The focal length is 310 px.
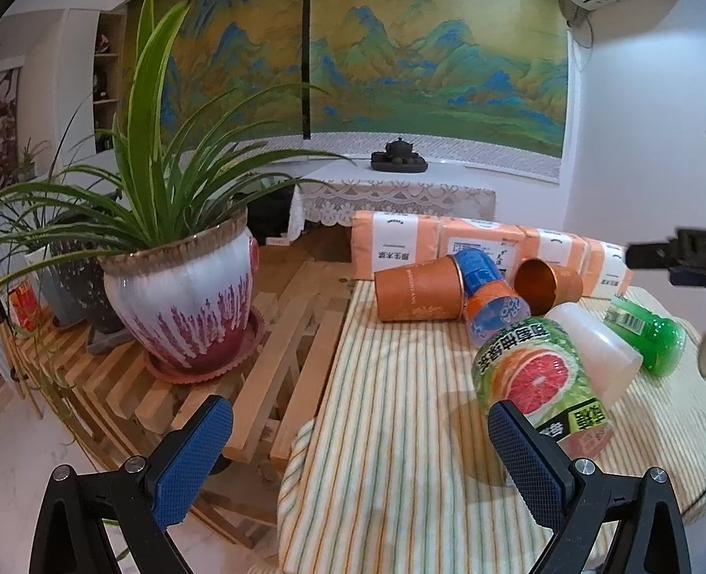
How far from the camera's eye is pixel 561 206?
152.2cm

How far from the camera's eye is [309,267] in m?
1.132

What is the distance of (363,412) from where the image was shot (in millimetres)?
227

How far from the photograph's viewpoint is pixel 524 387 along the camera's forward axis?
157mm

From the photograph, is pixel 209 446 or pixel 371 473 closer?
pixel 209 446

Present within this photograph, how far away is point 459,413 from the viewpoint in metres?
0.222

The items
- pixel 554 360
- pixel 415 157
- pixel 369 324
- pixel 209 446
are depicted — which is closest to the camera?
pixel 209 446

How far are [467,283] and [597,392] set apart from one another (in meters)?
0.170

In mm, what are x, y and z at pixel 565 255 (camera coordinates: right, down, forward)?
(296, -49, 355)

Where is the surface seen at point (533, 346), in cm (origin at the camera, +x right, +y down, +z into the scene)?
(11.6, 3.7, 17.0)

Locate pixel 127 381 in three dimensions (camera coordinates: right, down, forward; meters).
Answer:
(-0.262, 0.103, 0.273)

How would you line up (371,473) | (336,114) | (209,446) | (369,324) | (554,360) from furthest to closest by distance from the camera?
(336,114) → (369,324) → (371,473) → (554,360) → (209,446)

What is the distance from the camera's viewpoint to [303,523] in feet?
0.481

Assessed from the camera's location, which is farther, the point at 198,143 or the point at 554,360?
the point at 198,143

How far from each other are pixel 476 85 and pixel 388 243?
59.47 inches

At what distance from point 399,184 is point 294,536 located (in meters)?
1.011

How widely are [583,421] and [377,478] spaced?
0.446 ft

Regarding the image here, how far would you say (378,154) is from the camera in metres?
1.217

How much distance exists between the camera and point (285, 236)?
4.339 ft

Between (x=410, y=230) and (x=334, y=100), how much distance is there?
1469mm

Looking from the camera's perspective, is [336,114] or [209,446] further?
[336,114]

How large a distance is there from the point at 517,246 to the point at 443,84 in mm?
1443

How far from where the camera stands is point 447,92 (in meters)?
1.357
